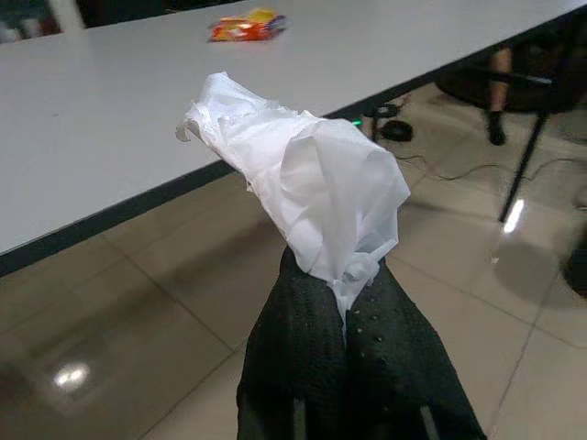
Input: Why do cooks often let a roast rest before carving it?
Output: Resting helps the meat hold on to its juices when it is sliced.
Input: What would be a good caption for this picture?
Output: A black gripper holds up a crumpled white tissue beside a pale table.
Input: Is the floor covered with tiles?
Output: Yes, the floor is covered with shiny tiles.
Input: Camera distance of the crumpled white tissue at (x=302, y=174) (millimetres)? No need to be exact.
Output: 77mm
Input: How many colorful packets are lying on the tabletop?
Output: Just one.
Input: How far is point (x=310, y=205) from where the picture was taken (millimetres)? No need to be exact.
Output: 75mm
